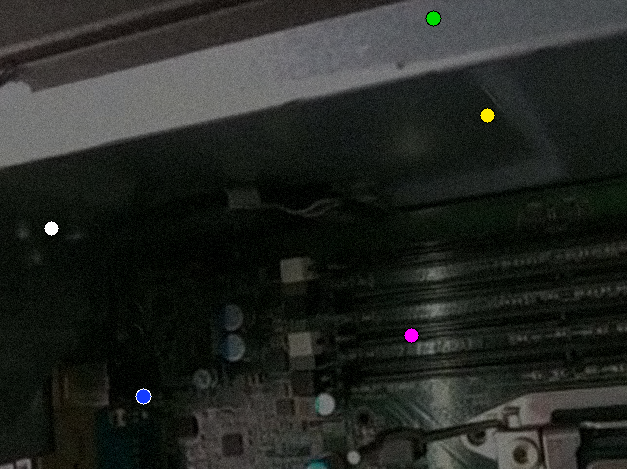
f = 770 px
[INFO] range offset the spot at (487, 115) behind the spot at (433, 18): 8 cm.
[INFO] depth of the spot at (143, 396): 24 cm.
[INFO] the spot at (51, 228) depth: 19 cm.
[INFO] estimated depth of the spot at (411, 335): 21 cm.
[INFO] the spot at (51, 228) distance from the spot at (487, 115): 11 cm.
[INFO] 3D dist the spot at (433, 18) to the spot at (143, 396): 20 cm.
